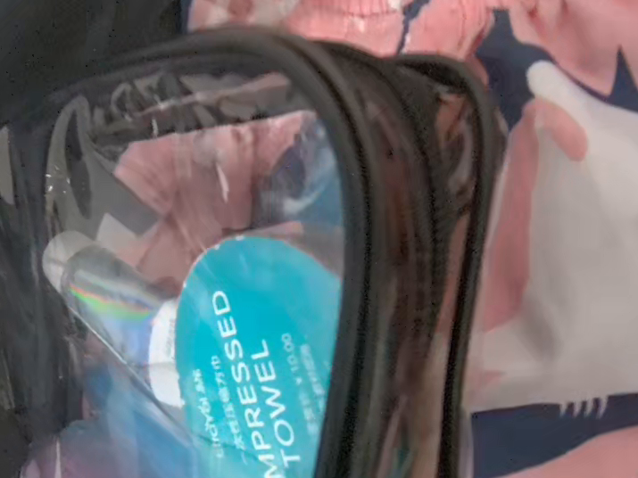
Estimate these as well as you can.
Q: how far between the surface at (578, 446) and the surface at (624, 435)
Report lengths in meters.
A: Roughly 0.010m.
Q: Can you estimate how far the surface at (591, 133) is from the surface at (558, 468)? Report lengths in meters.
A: It comes to 0.072m.
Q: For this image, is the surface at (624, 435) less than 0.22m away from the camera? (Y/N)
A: Y.
